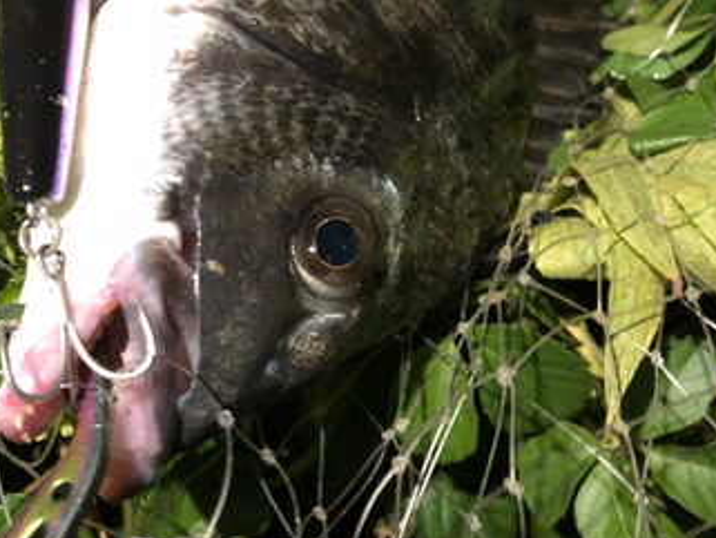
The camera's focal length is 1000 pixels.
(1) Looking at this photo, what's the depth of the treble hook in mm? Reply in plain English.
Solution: About 182 mm from the camera.
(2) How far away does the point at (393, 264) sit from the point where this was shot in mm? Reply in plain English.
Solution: It's roughly 217 mm from the lens.
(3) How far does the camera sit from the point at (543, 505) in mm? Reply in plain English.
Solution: 258 mm from the camera.
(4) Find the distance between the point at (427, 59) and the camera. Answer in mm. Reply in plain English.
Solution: Roughly 240 mm.
